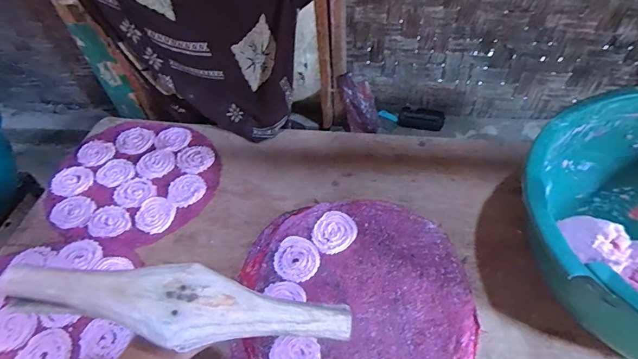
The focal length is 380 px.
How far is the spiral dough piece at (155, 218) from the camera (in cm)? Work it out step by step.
Edge pixels: (135, 215), (175, 215)
Physical size ≈ 7.6 cm
Size in the image = 175 − 135 = 40 px
Distance = focal length × physical size / size in the image = 380 × 7.6 / 40 = 72.2 cm
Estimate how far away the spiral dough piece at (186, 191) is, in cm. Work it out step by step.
Edge pixels: (167, 191), (206, 191)
Physical size ≈ 7.7 cm
Size in the image = 206 − 167 = 39 px
Distance = focal length × physical size / size in the image = 380 × 7.7 / 39 = 75.0 cm
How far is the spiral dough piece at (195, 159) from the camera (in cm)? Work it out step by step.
Edge pixels: (176, 159), (215, 159)
Physical size ≈ 8.4 cm
Size in the image = 215 − 176 = 39 px
Distance = focal length × physical size / size in the image = 380 × 8.4 / 39 = 81.8 cm
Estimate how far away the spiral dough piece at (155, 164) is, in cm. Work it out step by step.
Edge pixels: (136, 164), (175, 164)
Physical size ≈ 8.4 cm
Size in the image = 175 − 136 = 39 px
Distance = focal length × physical size / size in the image = 380 × 8.4 / 39 = 81.8 cm
